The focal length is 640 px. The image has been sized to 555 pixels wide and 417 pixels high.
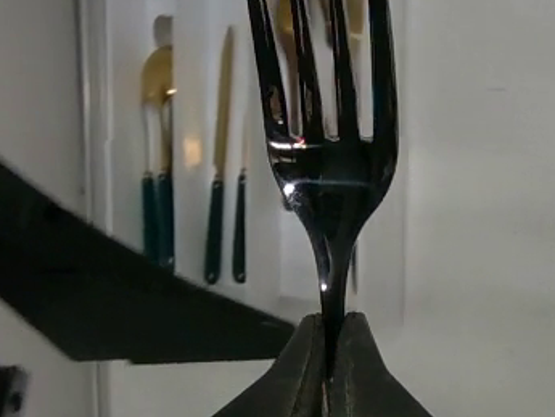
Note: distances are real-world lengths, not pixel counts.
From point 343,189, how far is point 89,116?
0.588 meters

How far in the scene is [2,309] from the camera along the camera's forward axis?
2.354 ft

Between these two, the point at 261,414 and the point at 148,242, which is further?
the point at 148,242

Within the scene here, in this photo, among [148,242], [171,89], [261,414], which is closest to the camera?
[261,414]

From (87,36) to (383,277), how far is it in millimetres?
430

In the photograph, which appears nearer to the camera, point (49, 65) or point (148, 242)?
point (148, 242)

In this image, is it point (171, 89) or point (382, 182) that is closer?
point (382, 182)

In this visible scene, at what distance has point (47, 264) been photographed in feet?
0.536

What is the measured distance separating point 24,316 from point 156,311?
37 millimetres

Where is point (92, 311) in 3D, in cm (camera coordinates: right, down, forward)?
(-5.1, 2.9, 18.2)

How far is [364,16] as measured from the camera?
1.294 feet

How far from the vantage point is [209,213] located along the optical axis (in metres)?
0.506

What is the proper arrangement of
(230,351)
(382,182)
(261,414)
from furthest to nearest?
(230,351) → (382,182) → (261,414)

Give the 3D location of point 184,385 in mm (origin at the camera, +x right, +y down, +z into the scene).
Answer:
(-80, 154, 559)

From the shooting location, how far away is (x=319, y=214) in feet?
0.473

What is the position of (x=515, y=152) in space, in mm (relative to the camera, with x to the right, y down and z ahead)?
(130, -31, 336)

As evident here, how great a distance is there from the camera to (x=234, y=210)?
0.493 m

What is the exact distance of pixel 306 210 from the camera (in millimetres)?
145

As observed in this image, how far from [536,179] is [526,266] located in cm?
4.8

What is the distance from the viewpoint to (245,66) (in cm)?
48.0

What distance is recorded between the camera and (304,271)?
445 mm

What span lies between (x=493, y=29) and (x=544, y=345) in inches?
6.92

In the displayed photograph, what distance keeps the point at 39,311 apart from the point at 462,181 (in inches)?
9.89
